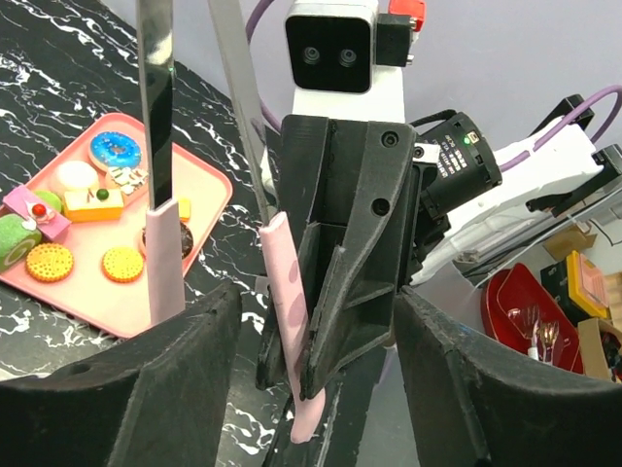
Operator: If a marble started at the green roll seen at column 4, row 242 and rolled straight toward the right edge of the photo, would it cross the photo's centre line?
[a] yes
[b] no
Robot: a
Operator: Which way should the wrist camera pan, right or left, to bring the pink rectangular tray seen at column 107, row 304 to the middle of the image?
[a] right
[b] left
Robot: b
